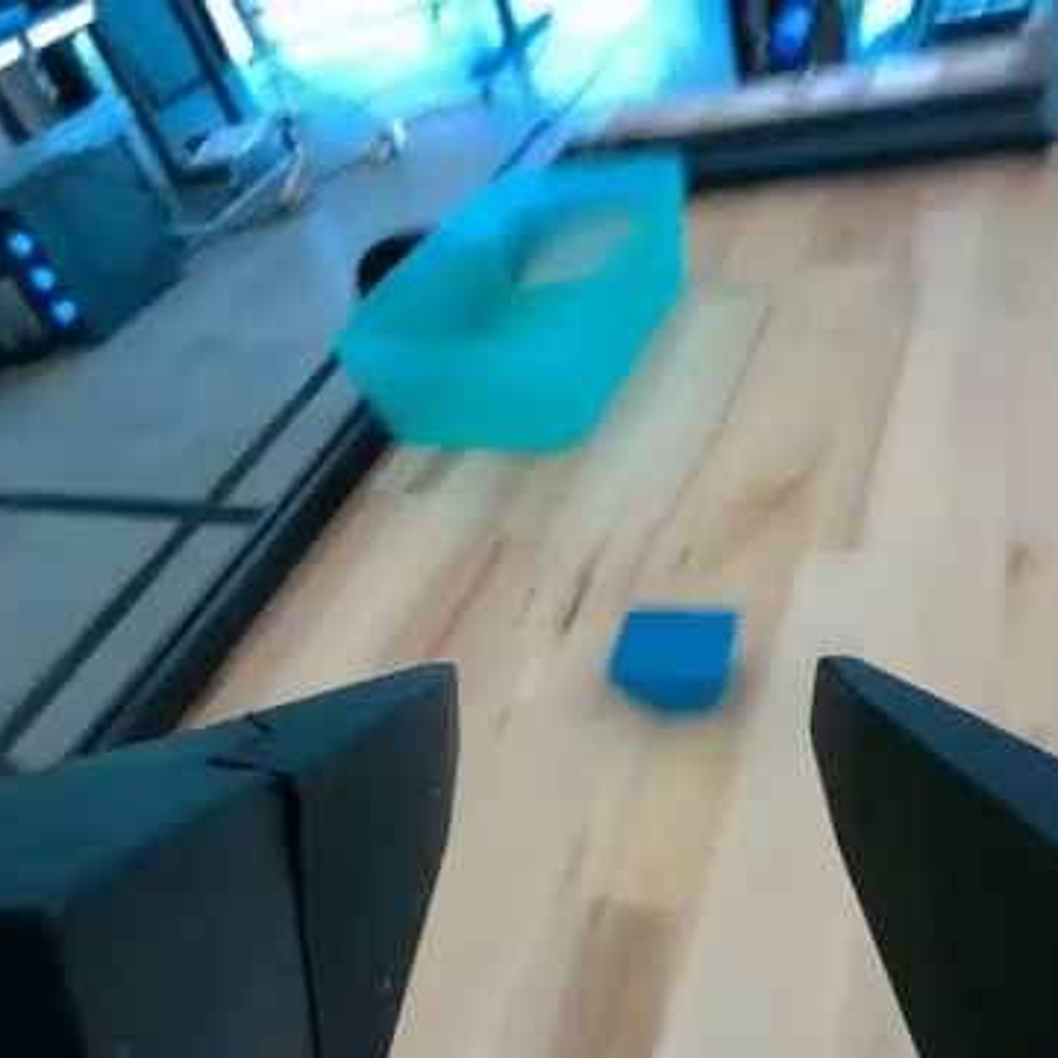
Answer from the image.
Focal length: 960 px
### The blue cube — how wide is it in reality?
Probably around 41 mm.

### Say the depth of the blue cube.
Looks like 310 mm.

